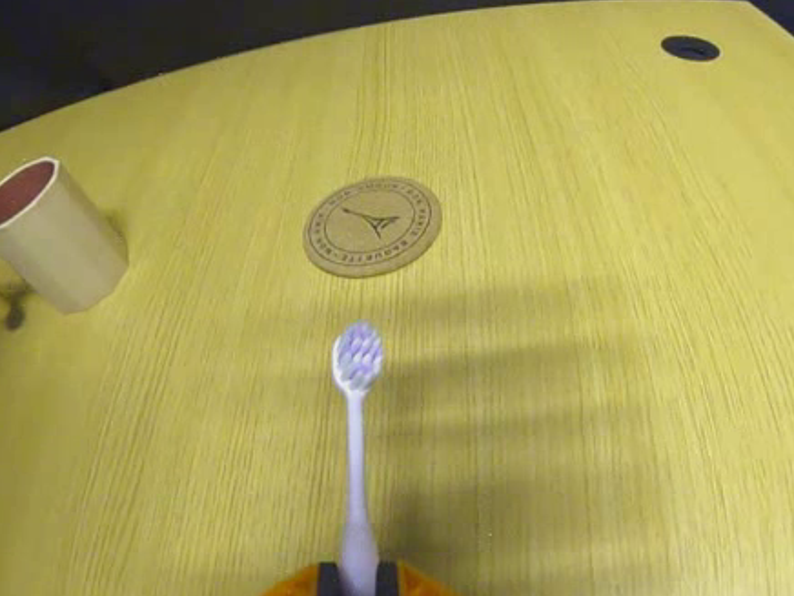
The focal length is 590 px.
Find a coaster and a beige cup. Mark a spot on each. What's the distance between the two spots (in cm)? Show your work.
Coaster: pixel (372, 226), depth ≈ 38.0 cm
Beige cup: pixel (50, 230), depth ≈ 34.6 cm
Gap in the image plane ≈ 21.0 cm
Depth gap = 38.0 - 34.6 = 3.4 cm
Total distance = √(gap in the image plane² + depth gap²) = √(21.0² + 3.4²) = 21.3 cm
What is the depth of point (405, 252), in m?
0.359
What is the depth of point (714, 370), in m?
0.252
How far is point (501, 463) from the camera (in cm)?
26.0
